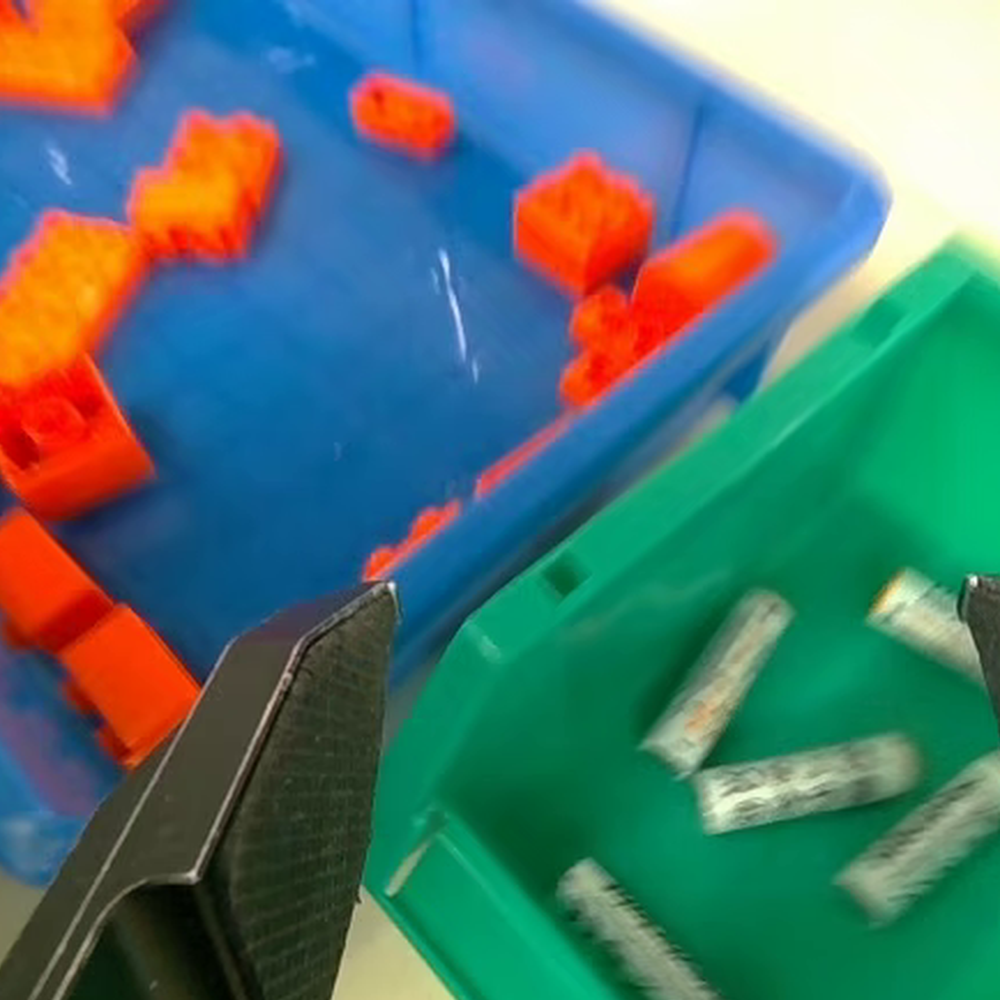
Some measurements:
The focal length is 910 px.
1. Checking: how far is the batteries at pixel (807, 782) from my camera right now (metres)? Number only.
0.203
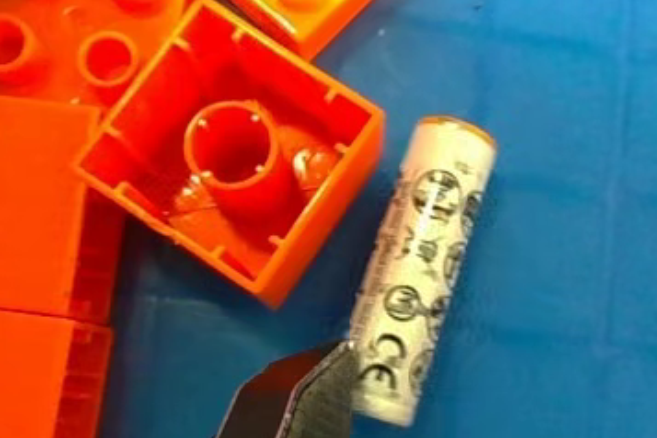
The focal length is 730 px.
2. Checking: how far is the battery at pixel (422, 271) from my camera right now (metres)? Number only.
0.113
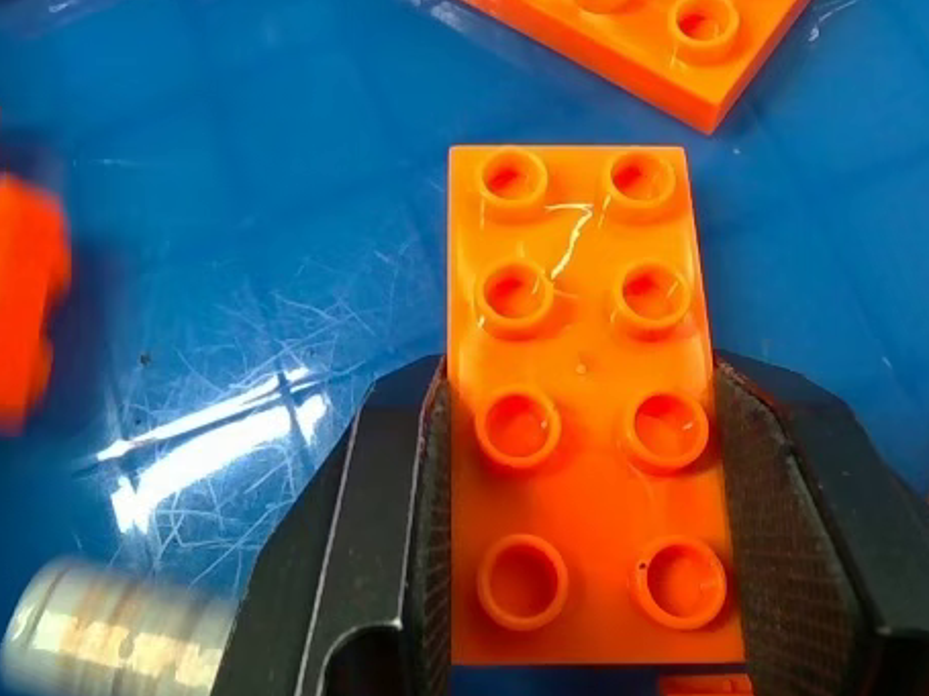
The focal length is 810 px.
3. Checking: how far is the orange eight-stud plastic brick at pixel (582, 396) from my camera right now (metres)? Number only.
0.092
